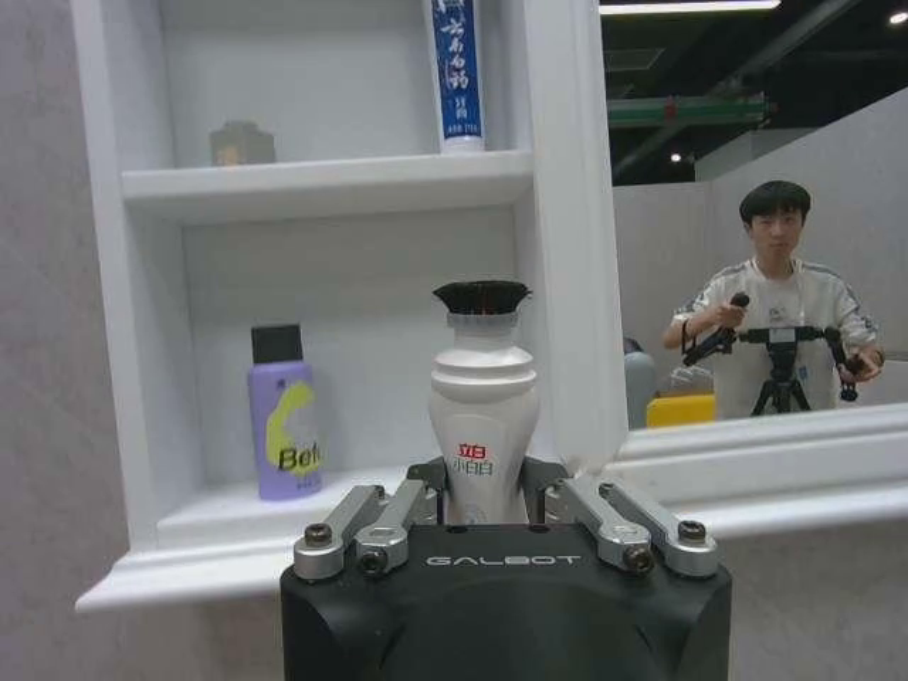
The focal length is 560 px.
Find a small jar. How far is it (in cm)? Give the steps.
Position in the image: (243, 142)
Edge pixels: (209, 143), (273, 143)
Apparent size = 273 - 209 = 64 px
Actual size ≈ 4.4 cm
Depth = focal length × actual size / apparent size = 560 × 4.4 / 64 = 38.5 cm
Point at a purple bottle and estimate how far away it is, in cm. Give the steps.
Position in the image: (285, 433)
Edge pixels: (273, 327), (293, 497)
Apparent size = √((293 - 273)² + (497 - 327)²) = 171 px
Actual size ≈ 11.7 cm
Depth = focal length × actual size / apparent size = 560 × 11.7 / 171 = 38.3 cm
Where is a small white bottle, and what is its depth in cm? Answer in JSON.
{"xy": [483, 412], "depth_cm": 20.6}
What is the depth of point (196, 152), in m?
0.433
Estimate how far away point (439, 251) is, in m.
0.456
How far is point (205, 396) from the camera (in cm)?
44.0
